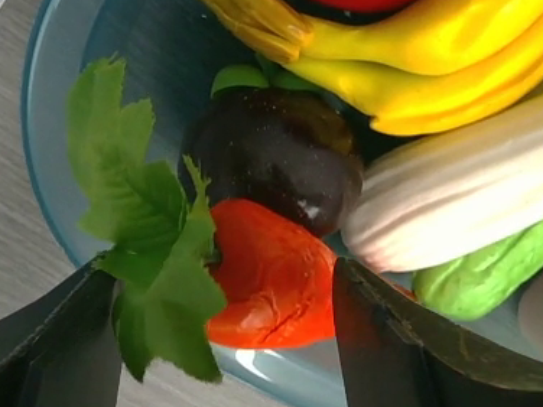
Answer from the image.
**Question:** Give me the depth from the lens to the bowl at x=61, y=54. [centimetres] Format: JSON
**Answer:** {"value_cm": 13.8}

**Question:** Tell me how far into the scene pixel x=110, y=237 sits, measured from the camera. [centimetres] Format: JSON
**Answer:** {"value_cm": 13.4}

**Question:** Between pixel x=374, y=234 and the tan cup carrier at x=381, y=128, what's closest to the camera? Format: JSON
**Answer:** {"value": null}

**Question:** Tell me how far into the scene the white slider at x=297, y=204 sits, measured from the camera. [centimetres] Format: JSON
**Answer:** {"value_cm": null}

